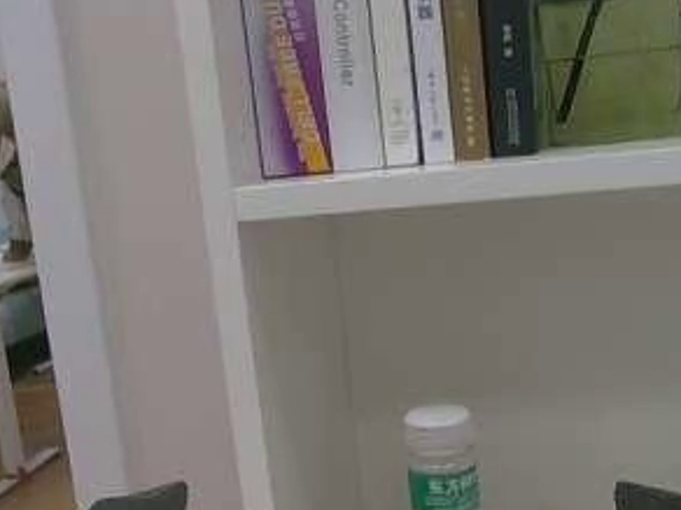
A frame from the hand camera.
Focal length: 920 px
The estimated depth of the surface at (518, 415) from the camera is 72 centimetres.
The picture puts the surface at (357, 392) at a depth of 75 centimetres.
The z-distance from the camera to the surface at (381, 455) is 75 centimetres.
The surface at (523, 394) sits 72 centimetres from the camera.
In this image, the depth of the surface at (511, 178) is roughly 46 centimetres.
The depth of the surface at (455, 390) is 73 centimetres.
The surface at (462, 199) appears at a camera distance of 47 centimetres.
